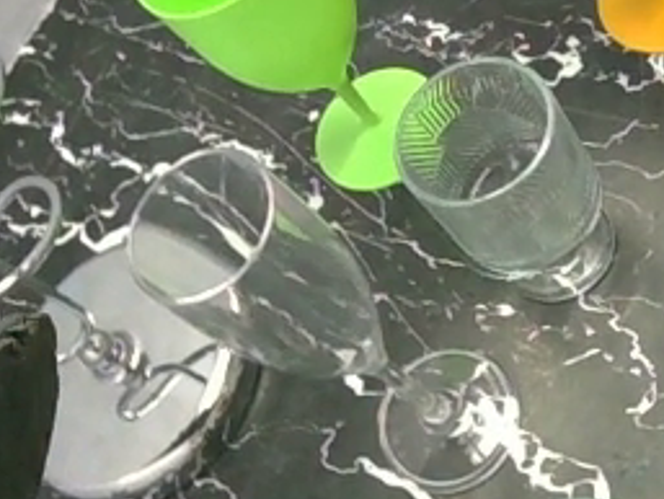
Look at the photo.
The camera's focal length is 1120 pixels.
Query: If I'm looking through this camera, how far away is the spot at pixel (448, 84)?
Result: The depth is 0.453 meters.
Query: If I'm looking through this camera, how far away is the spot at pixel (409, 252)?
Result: The depth is 0.562 meters.
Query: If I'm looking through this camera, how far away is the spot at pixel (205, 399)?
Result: The depth is 0.562 meters.
